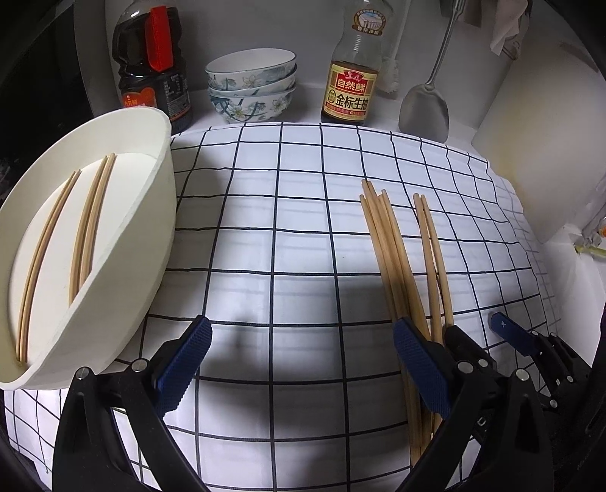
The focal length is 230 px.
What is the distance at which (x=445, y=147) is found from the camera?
0.882ft

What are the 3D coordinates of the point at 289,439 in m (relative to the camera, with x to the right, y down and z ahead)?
(-0.008, 0.115, 0.109)

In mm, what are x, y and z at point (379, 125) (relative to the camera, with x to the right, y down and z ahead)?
(124, -206, 322)

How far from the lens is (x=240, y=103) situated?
223mm

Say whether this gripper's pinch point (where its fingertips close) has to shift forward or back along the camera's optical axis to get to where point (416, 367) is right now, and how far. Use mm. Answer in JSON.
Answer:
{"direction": "back", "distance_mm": 50}

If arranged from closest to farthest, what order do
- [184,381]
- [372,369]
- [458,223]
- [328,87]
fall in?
[184,381] → [372,369] → [458,223] → [328,87]

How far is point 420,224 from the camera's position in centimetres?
21.1

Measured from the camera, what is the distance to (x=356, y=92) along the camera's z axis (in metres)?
0.239

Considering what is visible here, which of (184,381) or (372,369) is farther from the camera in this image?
(372,369)

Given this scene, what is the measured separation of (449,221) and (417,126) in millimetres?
159

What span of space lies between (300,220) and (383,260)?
77 mm

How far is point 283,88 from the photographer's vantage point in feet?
0.747

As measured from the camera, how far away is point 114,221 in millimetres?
151

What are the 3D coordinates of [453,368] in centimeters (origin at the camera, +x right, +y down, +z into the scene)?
(5.5, 4.2, 6.3)

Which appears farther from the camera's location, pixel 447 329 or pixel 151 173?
pixel 447 329

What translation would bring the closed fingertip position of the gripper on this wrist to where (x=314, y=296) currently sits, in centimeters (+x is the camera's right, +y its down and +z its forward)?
(0.8, -0.4, 3.4)

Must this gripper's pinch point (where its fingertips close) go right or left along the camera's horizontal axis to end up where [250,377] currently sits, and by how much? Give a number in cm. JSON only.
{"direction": "left", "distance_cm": 3.3}

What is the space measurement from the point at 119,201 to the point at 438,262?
302 millimetres

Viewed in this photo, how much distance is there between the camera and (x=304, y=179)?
0.748 ft

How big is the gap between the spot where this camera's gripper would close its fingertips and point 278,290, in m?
0.038

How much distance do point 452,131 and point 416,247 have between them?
36.4cm

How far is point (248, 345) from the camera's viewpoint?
0.140 metres

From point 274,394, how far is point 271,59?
0.366 m

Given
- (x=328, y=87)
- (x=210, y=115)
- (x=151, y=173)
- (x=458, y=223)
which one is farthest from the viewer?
(x=210, y=115)

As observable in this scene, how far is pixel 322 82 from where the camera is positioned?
306mm

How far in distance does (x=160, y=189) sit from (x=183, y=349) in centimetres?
9.2

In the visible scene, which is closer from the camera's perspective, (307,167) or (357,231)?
(357,231)
